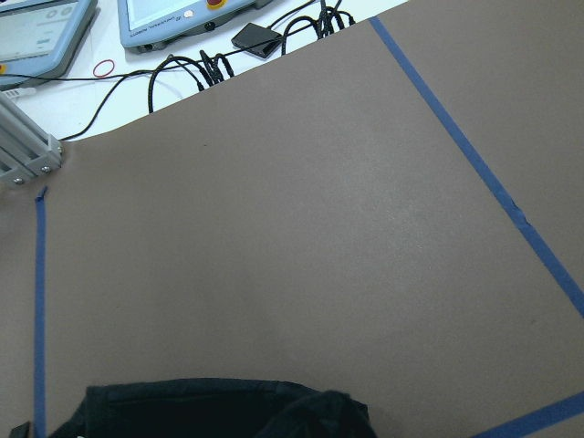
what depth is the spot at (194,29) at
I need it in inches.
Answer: 27.1 inches
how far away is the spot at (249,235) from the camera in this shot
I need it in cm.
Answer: 36.4 centimetres
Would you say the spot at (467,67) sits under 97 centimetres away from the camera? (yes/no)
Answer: yes
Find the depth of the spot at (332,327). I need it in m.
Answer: 0.309 metres
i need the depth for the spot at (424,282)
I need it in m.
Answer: 0.309 metres
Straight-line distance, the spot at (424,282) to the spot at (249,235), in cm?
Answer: 14.8 centimetres
